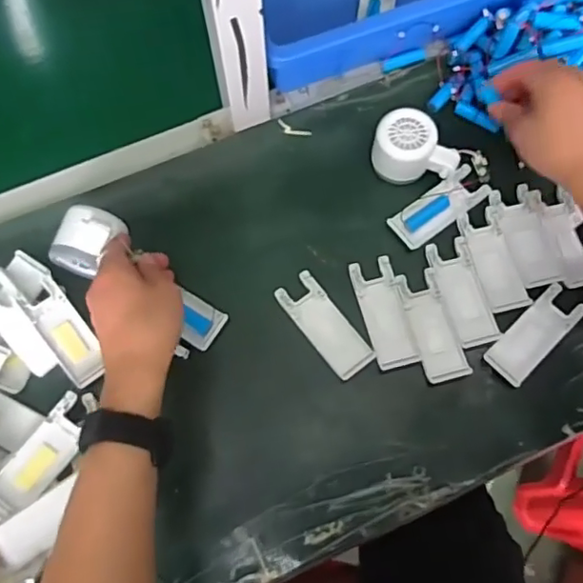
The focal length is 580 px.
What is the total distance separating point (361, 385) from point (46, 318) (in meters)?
0.296

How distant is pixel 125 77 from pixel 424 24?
126.2cm

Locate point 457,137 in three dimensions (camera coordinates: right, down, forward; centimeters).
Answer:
(17.8, -16.5, 62.3)

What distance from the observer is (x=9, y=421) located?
0.528m

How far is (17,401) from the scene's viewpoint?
53.4cm

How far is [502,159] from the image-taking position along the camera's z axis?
1.957 feet

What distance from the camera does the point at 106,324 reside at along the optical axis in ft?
1.437

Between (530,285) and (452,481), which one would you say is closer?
(452,481)

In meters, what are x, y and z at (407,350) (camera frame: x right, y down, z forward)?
(0.107, 0.054, 0.537)

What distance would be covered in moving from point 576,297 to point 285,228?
0.936 feet

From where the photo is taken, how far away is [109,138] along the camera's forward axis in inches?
66.67

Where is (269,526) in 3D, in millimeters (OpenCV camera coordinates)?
(-19, 198, 490)

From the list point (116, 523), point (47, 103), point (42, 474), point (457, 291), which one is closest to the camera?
point (116, 523)

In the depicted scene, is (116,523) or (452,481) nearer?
(116,523)

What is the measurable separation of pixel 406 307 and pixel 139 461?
0.283 metres

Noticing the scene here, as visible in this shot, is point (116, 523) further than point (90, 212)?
No

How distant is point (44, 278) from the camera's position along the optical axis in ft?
1.764

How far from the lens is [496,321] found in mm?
544

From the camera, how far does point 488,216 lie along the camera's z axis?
57.9 centimetres

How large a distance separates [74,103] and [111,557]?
151.3cm

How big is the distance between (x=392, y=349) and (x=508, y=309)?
0.117 meters

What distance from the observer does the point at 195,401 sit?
531mm

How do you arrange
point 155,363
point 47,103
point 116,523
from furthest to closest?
1. point 47,103
2. point 155,363
3. point 116,523
